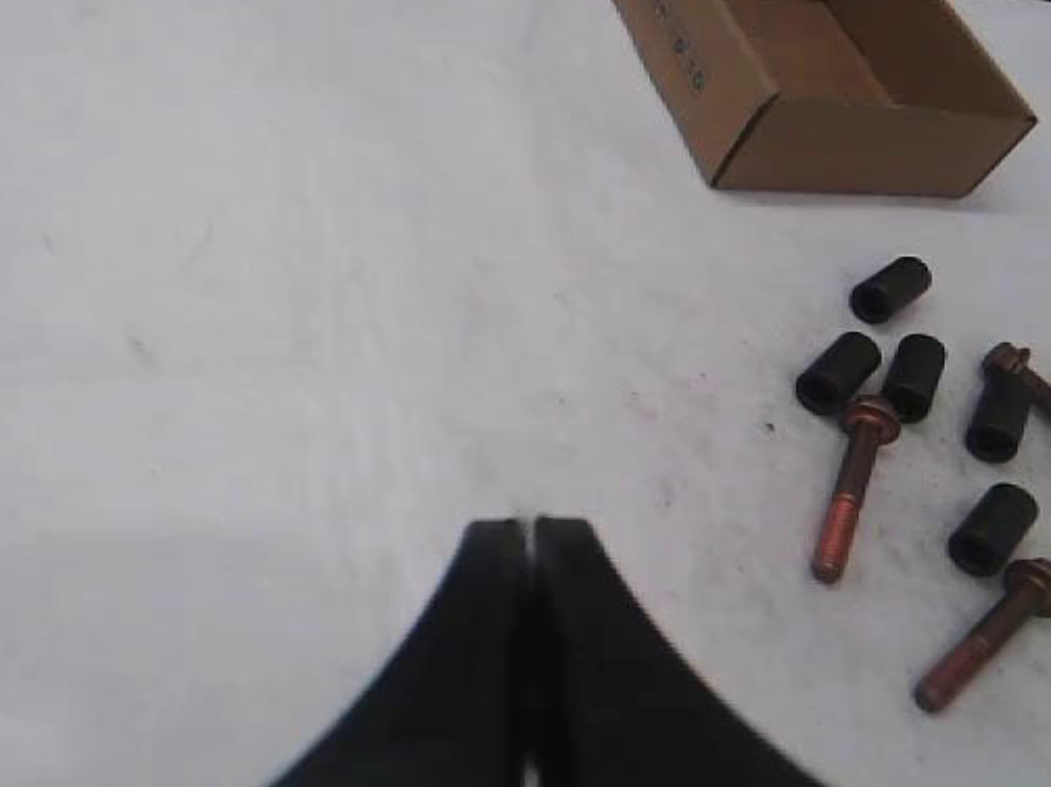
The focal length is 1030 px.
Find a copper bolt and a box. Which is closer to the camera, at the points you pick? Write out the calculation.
Copper bolt: at (1033, 581), depth ≈ 33.0 cm
Box: at (805, 55), depth ≈ 52.4 cm
Depths: 33.0 < 52.4
Closer: copper bolt
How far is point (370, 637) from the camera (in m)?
0.254
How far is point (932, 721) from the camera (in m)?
0.297
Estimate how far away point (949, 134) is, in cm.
44.6
